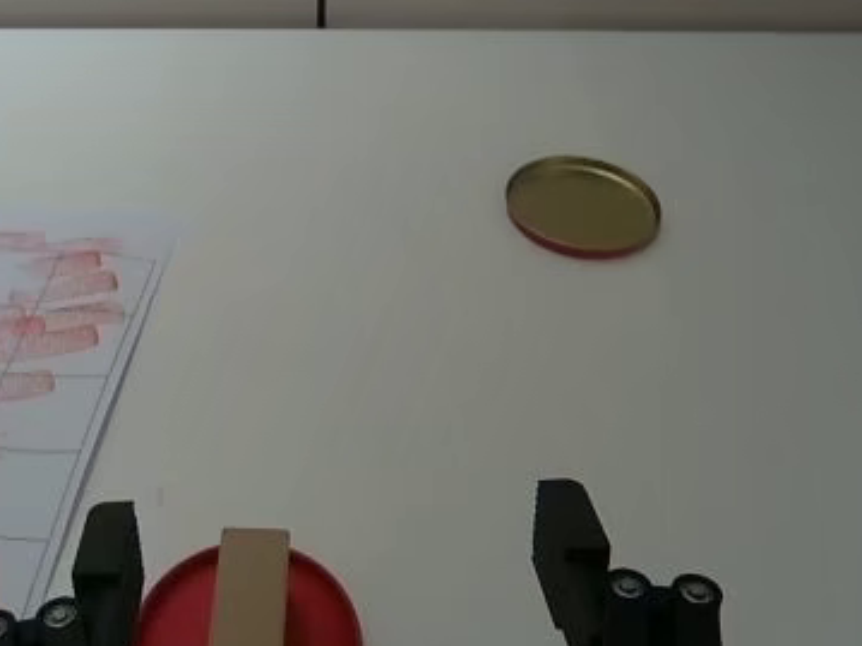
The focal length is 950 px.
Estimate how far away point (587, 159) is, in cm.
42.5
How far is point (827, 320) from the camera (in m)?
0.371
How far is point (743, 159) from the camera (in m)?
0.440
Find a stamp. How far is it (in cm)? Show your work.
Position in the image: (253, 625)
Edges: (210, 631), (284, 636)
Span in pixels = √((284 − 210)² + (636 − 631)²) = 74 px
True span ≈ 1.8 cm
Depth = focal length × true span / span in pixels = 950 × 1.8 / 74 = 23.1 cm
